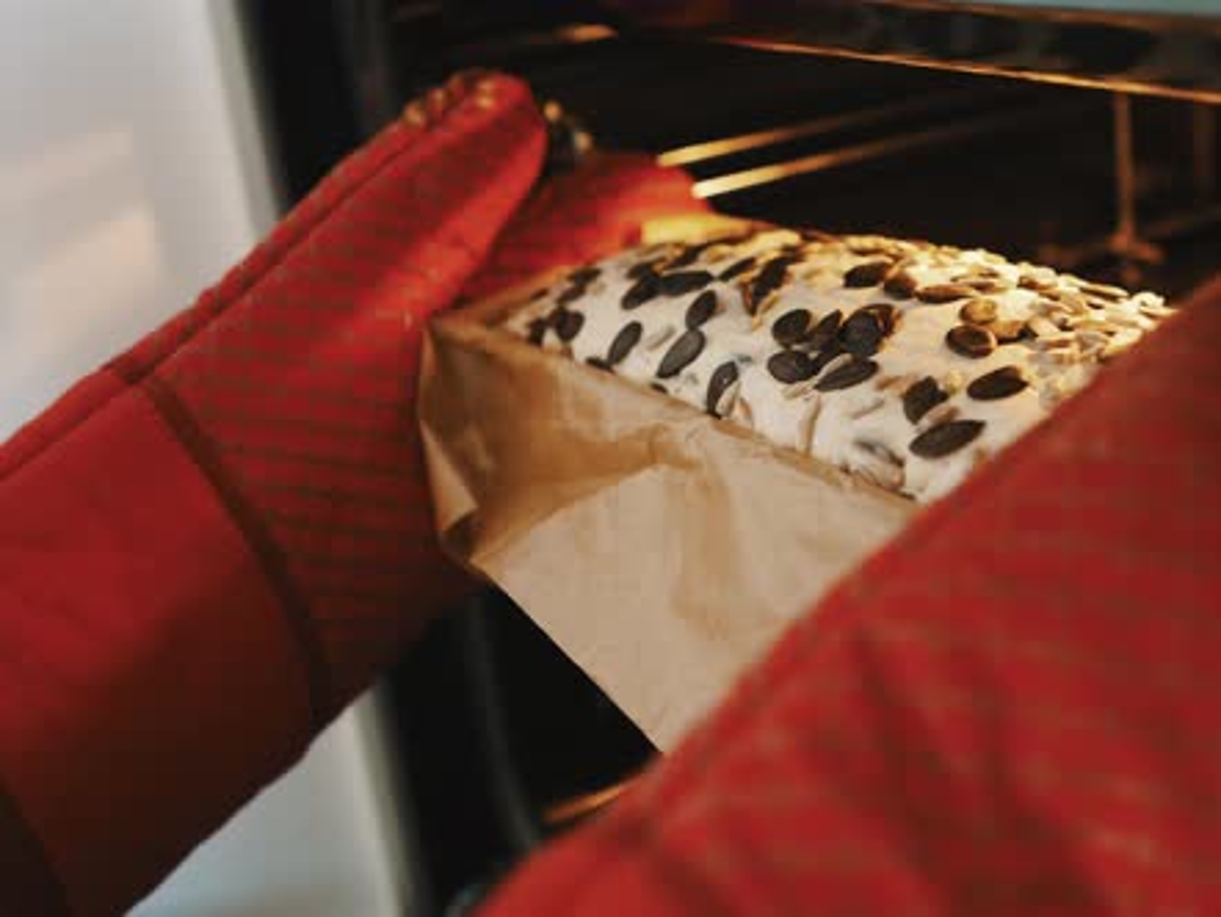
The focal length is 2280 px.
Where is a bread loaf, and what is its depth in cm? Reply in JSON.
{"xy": [843, 341], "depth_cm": 67.3}
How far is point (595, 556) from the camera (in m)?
0.696
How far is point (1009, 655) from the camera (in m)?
0.495
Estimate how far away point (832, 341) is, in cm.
67.4
